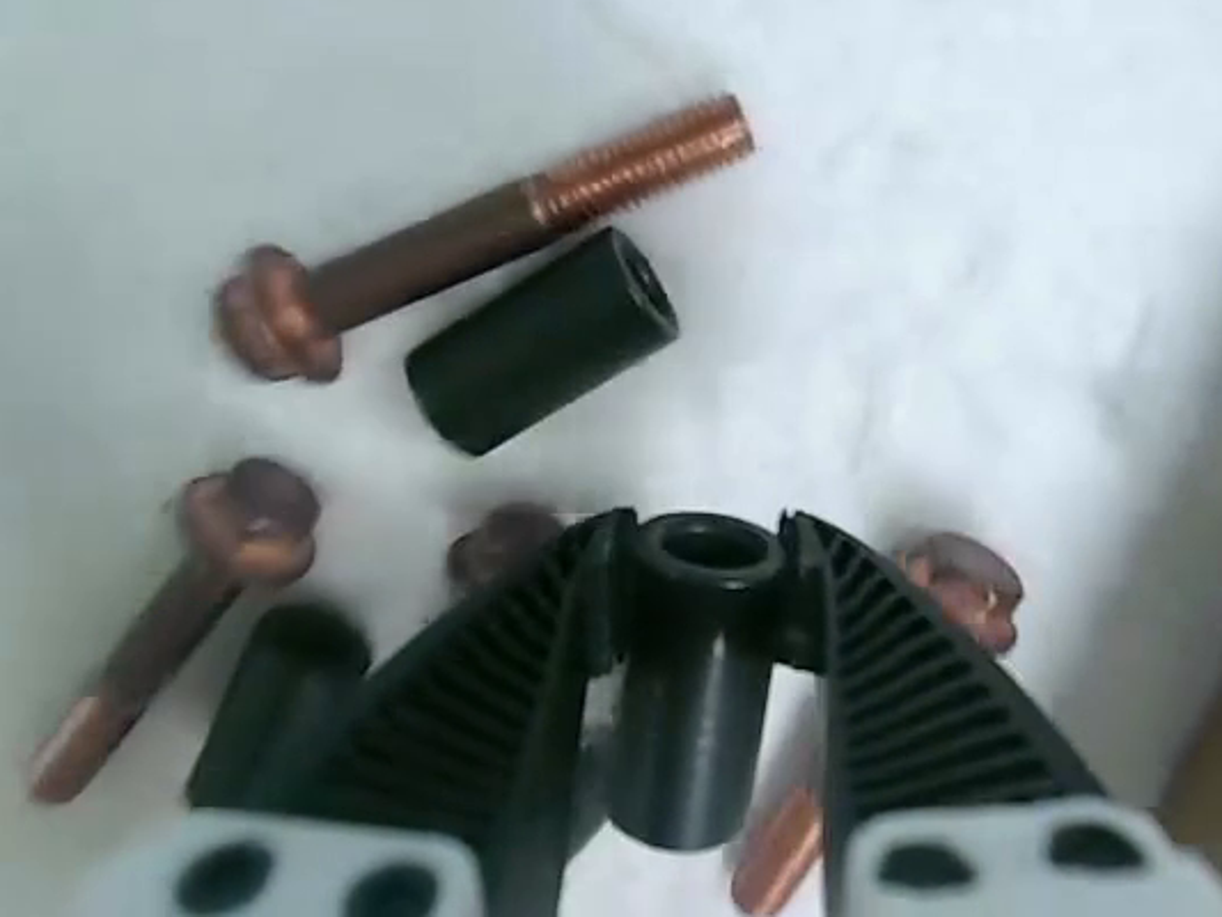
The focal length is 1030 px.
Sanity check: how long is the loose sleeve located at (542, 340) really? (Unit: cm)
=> 3.6 cm
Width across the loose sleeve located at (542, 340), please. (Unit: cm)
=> 1.7 cm
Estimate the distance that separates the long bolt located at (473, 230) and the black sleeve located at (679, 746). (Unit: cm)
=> 7.0 cm
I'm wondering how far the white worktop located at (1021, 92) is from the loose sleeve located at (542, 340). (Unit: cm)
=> 7.1 cm
